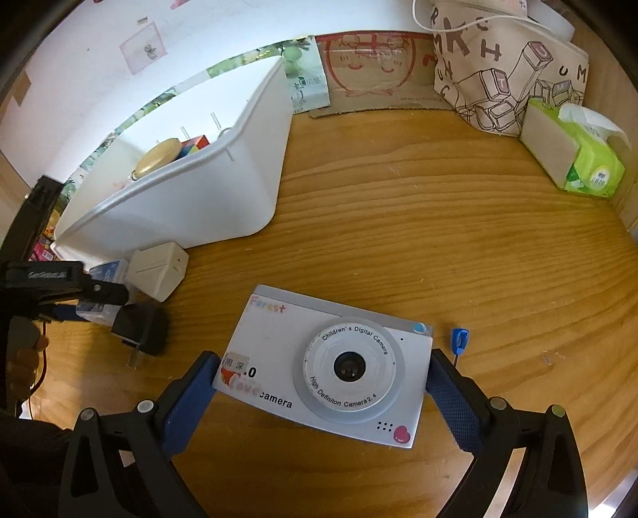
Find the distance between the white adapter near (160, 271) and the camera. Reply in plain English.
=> Close to 16.3 centimetres.
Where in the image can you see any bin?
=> (199, 199)
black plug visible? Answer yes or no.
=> Yes.
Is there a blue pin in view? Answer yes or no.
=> Yes.
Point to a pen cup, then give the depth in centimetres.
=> I'd need a view that shows the pen cup, and this one doesn't.
